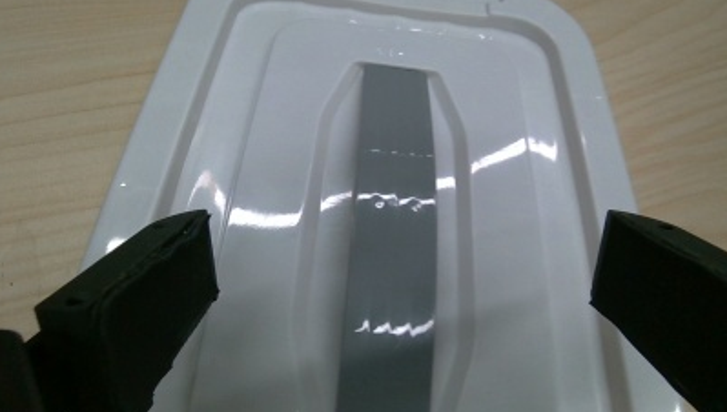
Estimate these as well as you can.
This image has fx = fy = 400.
Could you figure out which of the spot at pixel x=279, y=387 and the spot at pixel x=556, y=177 is farther away? -> the spot at pixel x=556, y=177
If I'm looking through this camera, how far away is the spot at pixel x=274, y=223? In mm, please. -> ~131 millimetres
Figure out whether the spot at pixel x=215, y=115 or the spot at pixel x=37, y=256 is nearer the camera. -> the spot at pixel x=37, y=256
Let me know the depth of the spot at pixel x=20, y=303. In mm, please. -> ~115 millimetres
At what distance from the camera does the spot at pixel x=194, y=369 appear? In mm, please. -> ~111 millimetres
Report the point-to-point distance between the spot at pixel x=37, y=256 and the spot at pixel x=215, y=115. In mm, please. -> ~70 millimetres
